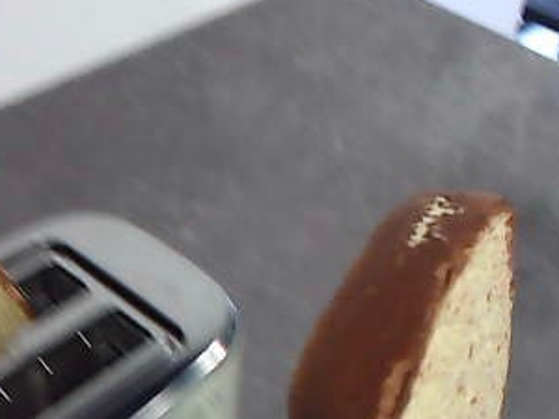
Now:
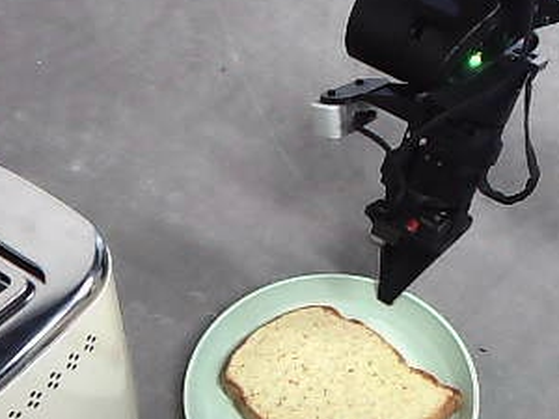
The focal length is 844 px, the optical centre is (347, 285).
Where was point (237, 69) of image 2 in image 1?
[339, 157]
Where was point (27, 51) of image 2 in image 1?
[149, 127]
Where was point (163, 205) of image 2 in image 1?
[264, 278]
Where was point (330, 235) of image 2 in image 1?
hidden
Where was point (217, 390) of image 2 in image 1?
out of view
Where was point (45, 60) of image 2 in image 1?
[165, 137]
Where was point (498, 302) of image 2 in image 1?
out of view
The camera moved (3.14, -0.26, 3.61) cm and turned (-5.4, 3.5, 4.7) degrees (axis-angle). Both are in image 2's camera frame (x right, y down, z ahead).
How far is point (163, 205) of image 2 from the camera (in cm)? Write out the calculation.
Same point in image 1: (264, 278)
Lens distortion: small
Without the rotation = (264, 278) rotated by (5.4, -3.5, -4.7) degrees = (207, 207)
Shift in x = 207 − 163 = 44 px
Pixels from centre = 207 − 347 = -140 px
Depth = (focal length × move right − pixels from centre × move ahead) / shift = (844 × 3.14 − (-140) × 3.61) / 44 = (2650.16 − (-505.4)) / 44 = 3155.56 / 44 = 71.7 cm
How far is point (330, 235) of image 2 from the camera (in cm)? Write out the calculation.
Same point in image 1: hidden, so can't triangulate
Depth by eye ≈ 70.6 cm
